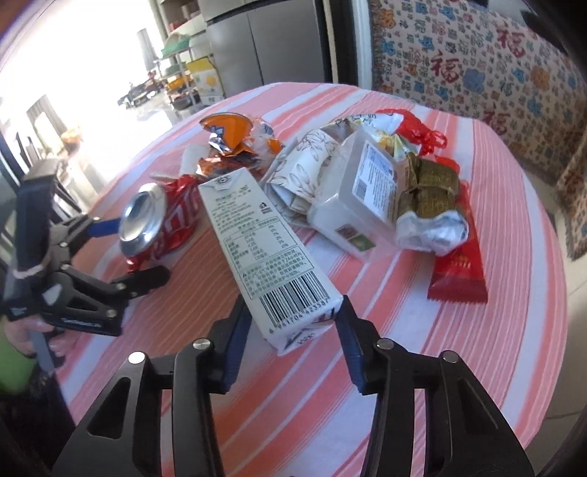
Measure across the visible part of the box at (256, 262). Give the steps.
Real size ≈ 3.7 cm
Opposite edges: (234, 275), (298, 238)
Size in pixels = √((298 - 234)² + (275 - 238)²) = 74 px
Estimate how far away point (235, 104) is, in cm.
37.0
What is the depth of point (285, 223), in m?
0.121
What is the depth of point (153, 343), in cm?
14.0
